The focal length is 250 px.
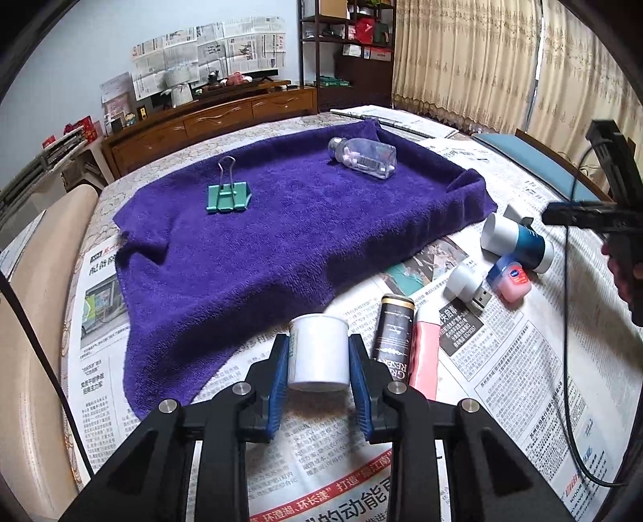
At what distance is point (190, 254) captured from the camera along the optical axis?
0.187 meters

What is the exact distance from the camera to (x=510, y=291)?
0.149 m

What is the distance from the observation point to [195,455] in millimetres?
95

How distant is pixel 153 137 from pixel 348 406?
2.085m

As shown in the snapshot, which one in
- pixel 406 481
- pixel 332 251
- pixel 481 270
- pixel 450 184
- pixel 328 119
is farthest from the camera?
pixel 328 119

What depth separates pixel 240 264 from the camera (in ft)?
0.589

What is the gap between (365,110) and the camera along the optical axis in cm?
52.9

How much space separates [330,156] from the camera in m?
0.282

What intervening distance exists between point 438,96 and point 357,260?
9.033 ft

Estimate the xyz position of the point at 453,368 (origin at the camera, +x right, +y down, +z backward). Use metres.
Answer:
(0.083, 0.055, -0.128)

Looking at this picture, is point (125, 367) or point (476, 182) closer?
point (125, 367)

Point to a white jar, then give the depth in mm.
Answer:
(318,353), 100 mm

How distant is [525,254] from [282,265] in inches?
8.13

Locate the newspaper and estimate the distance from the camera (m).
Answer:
(502,361), 0.127 m

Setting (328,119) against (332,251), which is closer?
(332,251)

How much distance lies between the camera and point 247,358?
0.137m

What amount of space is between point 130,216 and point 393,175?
11.52 inches

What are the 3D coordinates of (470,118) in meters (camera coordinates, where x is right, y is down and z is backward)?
(1.449, -1.531, -1.631)

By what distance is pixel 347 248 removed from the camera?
0.475 feet
